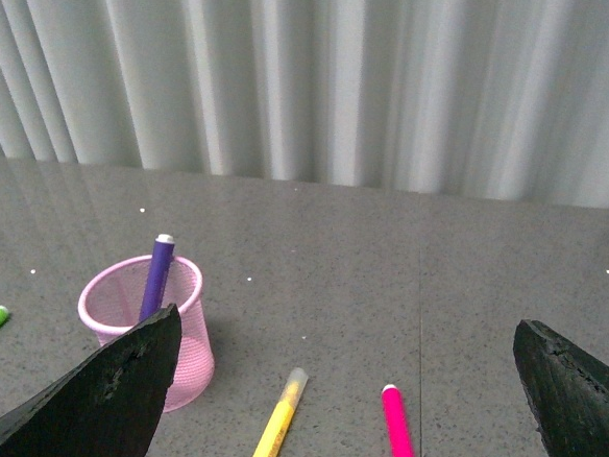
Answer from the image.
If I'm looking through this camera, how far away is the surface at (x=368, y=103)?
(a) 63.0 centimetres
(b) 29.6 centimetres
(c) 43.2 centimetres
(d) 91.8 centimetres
a
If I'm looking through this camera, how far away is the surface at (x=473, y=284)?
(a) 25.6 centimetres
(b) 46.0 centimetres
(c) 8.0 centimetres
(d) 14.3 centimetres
b
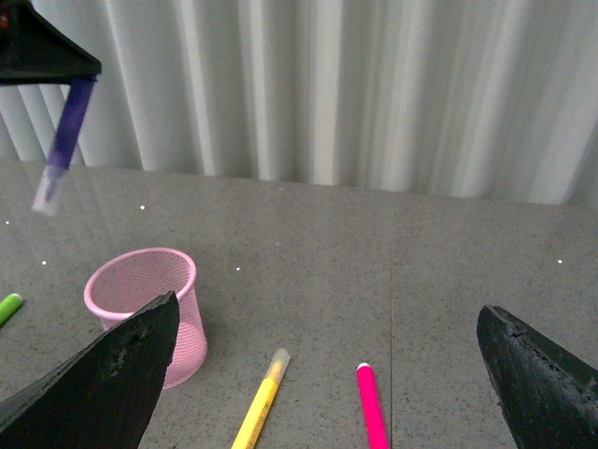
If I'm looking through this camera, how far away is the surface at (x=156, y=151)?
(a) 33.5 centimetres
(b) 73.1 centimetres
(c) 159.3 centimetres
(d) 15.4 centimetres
b
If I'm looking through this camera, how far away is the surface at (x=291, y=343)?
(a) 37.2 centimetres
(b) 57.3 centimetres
a
